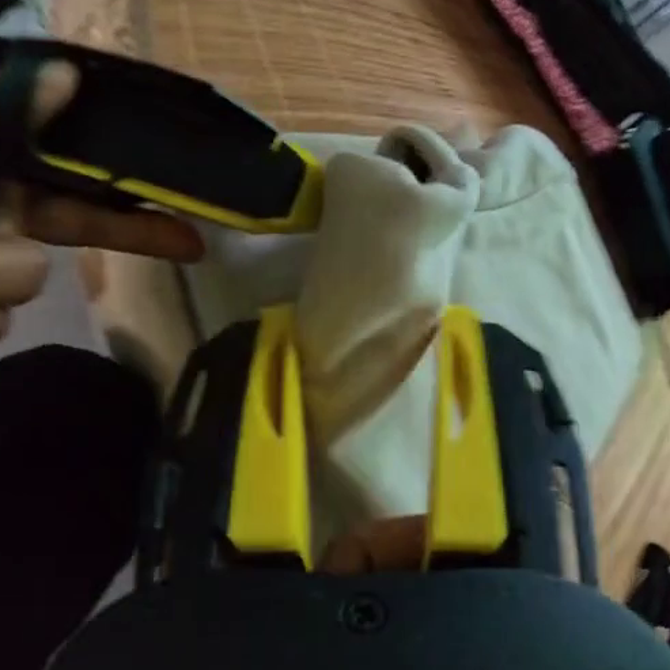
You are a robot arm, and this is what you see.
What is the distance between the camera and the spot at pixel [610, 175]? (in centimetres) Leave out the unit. 44.6
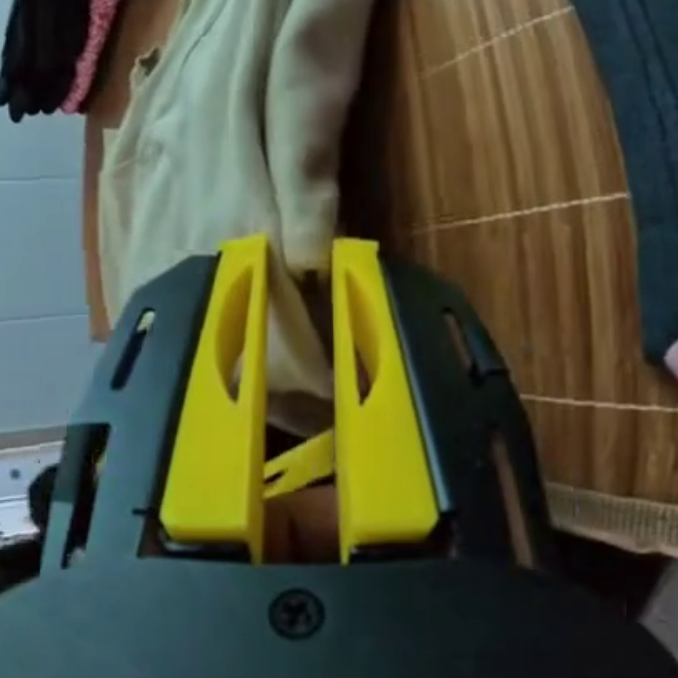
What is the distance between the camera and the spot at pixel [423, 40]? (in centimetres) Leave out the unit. 15.4
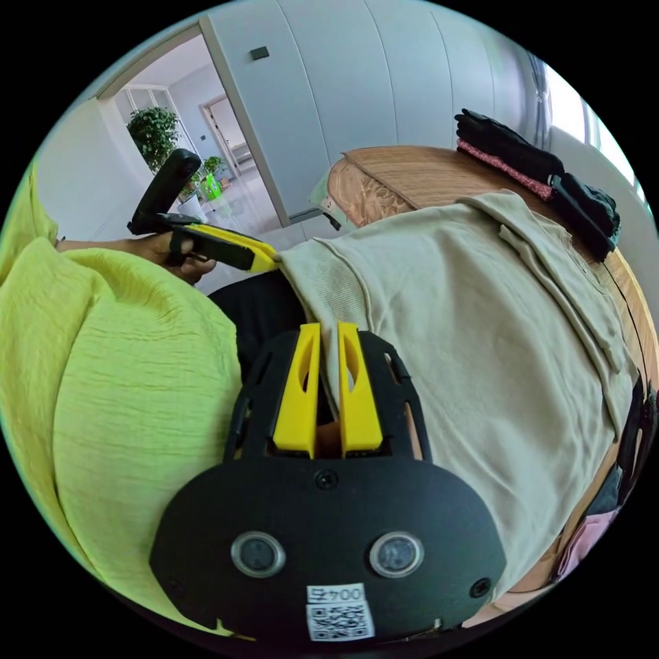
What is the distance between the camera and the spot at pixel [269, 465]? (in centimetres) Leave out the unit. 4.8
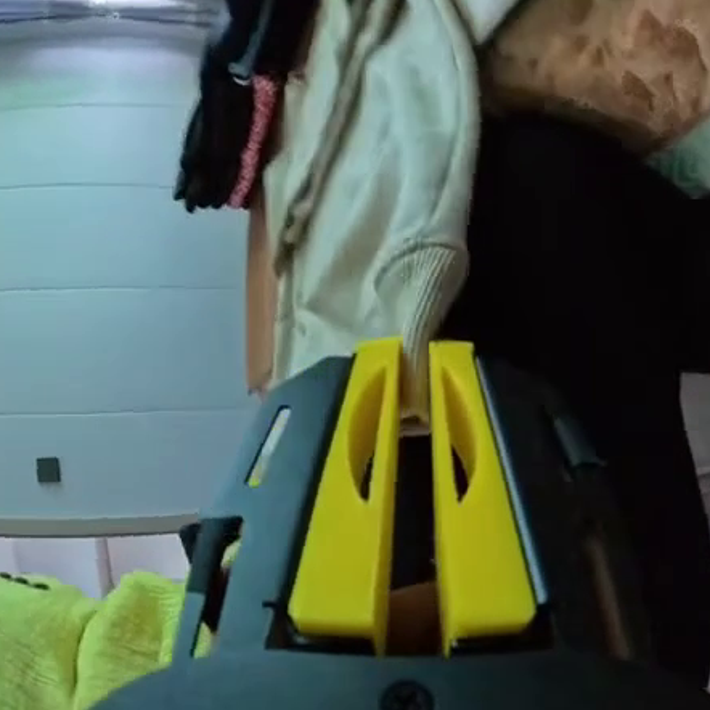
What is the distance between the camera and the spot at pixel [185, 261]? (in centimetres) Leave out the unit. 169.6
